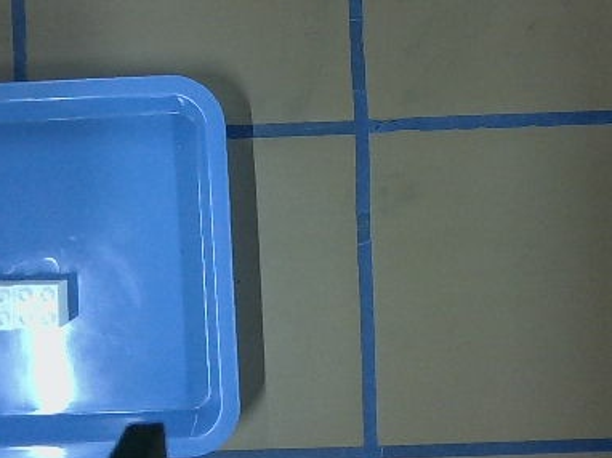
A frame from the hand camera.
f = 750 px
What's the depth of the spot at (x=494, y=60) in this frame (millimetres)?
Approx. 526 mm
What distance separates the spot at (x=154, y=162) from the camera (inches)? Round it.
Approx. 21 in
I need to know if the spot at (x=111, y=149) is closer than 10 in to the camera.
No
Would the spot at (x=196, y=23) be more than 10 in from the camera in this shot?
Yes
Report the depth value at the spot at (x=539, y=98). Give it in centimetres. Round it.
Approx. 53 cm
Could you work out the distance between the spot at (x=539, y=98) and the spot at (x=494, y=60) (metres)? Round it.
Approx. 0.04 m
